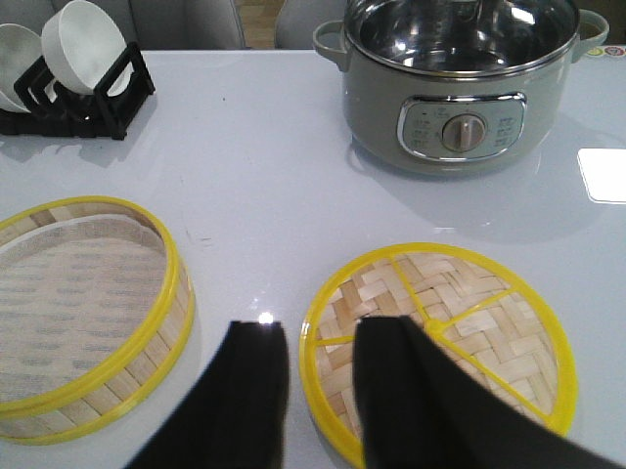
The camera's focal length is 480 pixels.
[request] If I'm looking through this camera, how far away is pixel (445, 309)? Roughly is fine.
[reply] approx. 40 cm
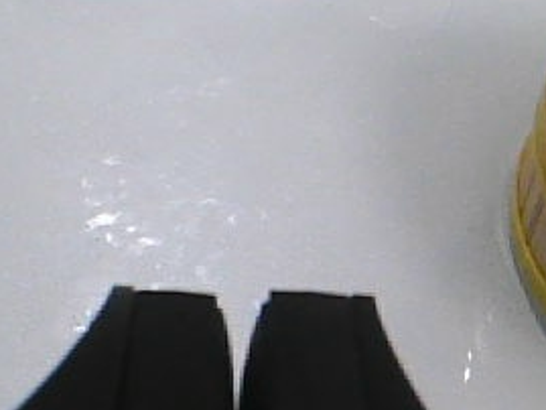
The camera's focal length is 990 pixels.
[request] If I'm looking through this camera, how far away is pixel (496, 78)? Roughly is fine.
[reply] approx. 56 cm
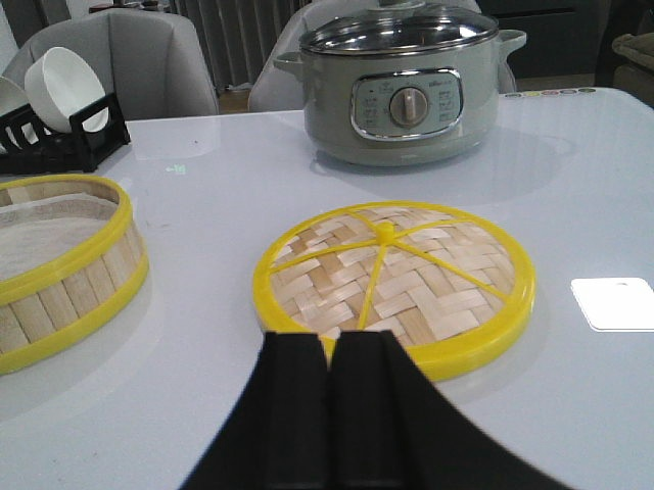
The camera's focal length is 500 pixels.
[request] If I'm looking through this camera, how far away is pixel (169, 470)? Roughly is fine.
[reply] approx. 28 cm
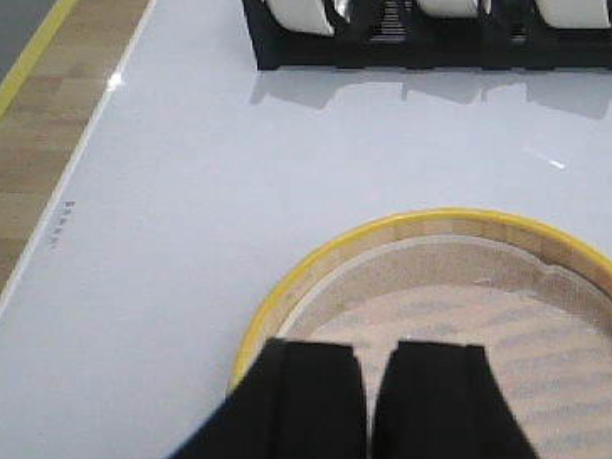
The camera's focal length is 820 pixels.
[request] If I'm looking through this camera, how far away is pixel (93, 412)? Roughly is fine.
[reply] approx. 50 cm
